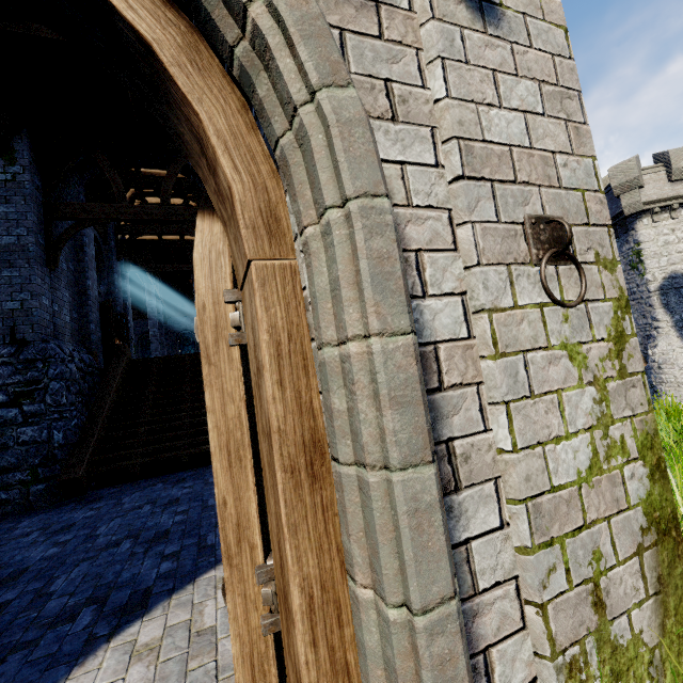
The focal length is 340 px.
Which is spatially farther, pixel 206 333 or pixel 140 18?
pixel 206 333

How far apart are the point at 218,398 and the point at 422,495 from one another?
1038 mm

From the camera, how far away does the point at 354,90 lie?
3.35ft

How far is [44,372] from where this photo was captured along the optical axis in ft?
24.1

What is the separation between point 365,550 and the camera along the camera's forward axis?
1003 millimetres

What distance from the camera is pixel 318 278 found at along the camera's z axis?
1091 millimetres

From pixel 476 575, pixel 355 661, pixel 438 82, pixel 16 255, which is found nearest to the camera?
pixel 355 661

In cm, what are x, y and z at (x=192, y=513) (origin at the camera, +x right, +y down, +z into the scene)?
(-222, 256, 508)

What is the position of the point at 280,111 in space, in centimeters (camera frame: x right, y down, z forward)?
(-20, -74, 110)

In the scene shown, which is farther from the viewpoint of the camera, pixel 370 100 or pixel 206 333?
pixel 206 333

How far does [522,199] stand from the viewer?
60.4 inches

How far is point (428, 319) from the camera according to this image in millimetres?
1323

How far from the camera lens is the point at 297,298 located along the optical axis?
3.94 feet

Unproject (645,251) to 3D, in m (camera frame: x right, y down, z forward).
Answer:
(18.68, -5.55, 21.02)

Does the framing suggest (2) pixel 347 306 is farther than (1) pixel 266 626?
No

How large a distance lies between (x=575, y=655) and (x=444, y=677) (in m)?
0.83

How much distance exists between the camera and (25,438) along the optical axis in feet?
22.6

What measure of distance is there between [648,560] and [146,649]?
315 cm

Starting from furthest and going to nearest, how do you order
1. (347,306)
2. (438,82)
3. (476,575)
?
(438,82) → (476,575) → (347,306)

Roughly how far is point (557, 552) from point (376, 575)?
845 mm

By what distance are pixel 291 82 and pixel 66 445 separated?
8963mm

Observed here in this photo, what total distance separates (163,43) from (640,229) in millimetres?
28260

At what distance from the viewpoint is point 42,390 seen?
730 centimetres
